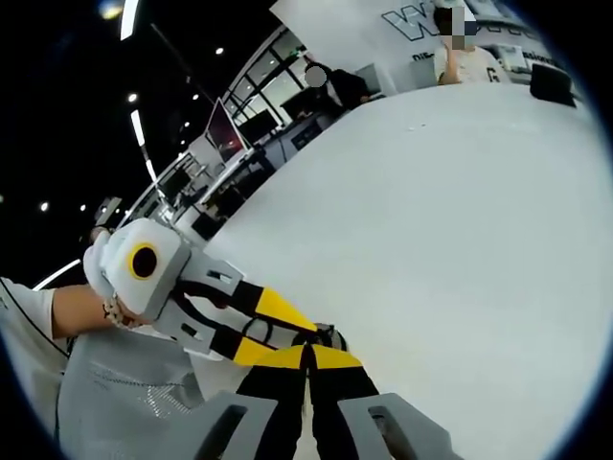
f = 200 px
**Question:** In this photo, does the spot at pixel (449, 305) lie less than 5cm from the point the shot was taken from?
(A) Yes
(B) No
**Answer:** B

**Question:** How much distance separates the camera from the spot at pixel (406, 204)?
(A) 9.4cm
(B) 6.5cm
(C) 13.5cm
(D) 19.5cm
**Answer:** D

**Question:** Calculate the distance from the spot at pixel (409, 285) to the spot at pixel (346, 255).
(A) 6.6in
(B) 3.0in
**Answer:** B

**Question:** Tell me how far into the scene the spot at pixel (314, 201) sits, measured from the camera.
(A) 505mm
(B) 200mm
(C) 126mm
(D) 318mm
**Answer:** D

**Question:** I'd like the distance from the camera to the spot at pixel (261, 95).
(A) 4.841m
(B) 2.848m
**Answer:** B

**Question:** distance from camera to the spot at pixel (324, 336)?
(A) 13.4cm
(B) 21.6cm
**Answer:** A

